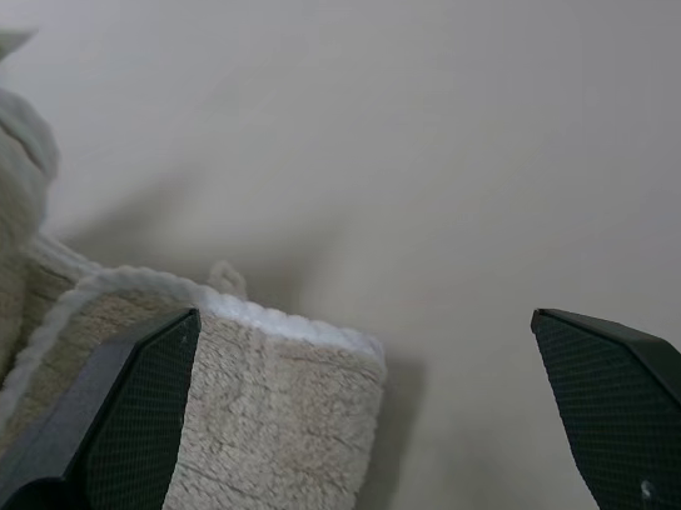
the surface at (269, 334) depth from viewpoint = 179 mm
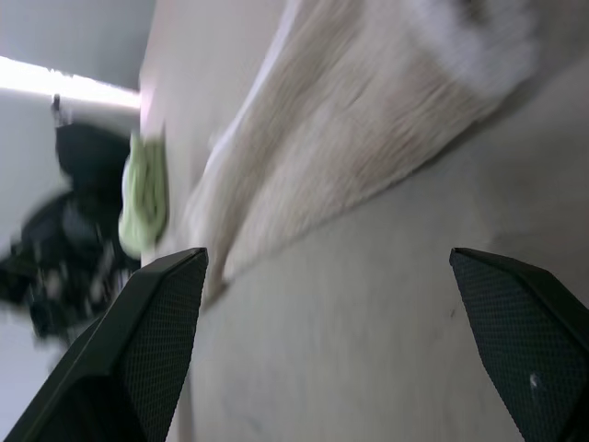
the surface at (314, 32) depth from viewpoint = 155 mm
